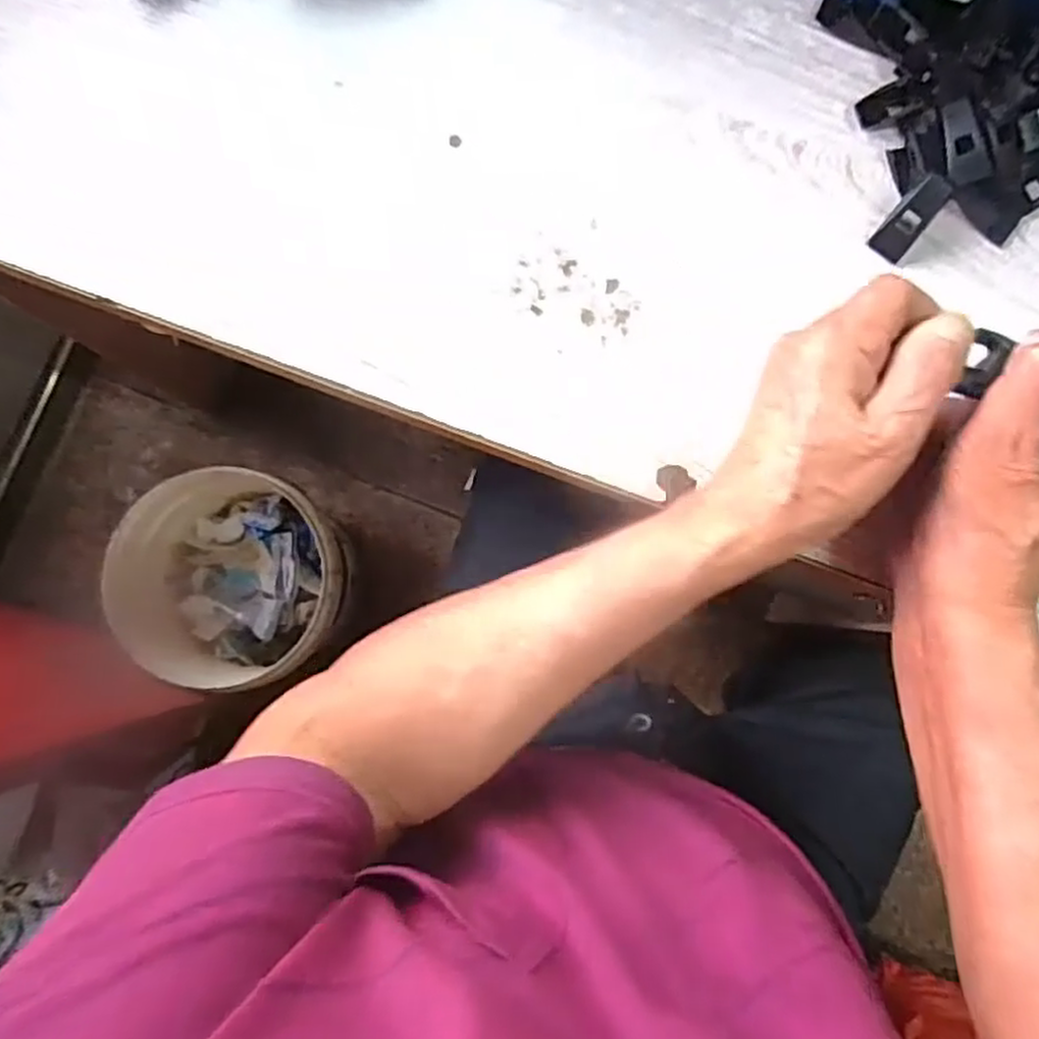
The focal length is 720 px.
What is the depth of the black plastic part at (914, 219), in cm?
35.6
